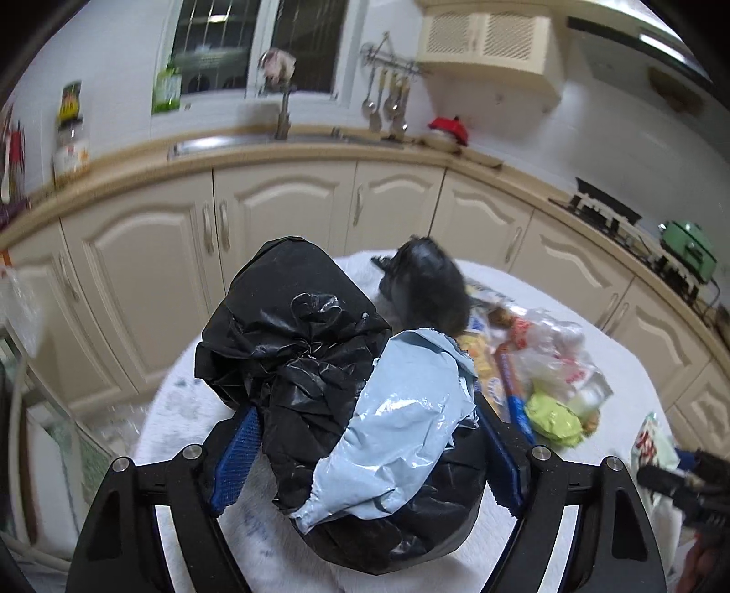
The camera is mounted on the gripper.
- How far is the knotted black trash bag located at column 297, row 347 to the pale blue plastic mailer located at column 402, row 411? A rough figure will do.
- about 5 centimetres
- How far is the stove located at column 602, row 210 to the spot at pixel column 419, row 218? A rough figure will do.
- about 75 centimetres
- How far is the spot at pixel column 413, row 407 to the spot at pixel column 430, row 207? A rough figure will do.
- about 117 centimetres
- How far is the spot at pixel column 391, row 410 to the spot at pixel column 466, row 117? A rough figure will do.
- about 192 centimetres
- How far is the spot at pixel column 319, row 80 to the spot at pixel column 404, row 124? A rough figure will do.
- about 55 centimetres
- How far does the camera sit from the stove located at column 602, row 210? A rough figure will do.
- about 75 centimetres
